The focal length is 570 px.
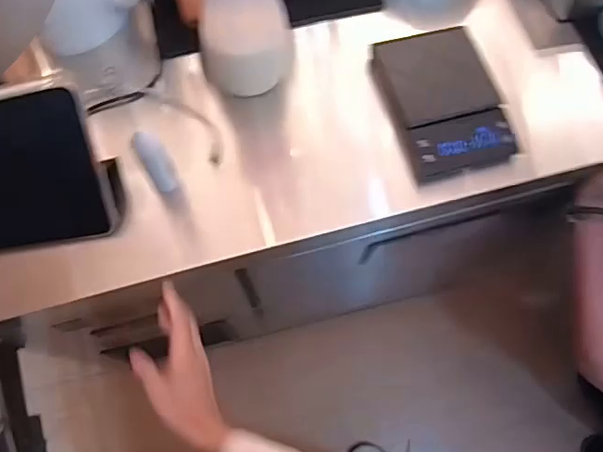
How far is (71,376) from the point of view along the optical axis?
49.72 inches

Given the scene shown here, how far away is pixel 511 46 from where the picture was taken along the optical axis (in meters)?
0.715

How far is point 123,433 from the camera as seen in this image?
126.0cm

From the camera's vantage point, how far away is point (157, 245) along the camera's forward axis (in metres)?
0.676

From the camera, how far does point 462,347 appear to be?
130.9 centimetres

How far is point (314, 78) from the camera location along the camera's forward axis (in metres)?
1.100

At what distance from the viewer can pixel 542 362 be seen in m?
1.296

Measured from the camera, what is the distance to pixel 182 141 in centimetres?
78.0

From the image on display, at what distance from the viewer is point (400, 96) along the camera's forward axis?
2.102 ft

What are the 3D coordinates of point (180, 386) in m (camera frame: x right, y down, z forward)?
(-0.111, 0.146, 0.499)
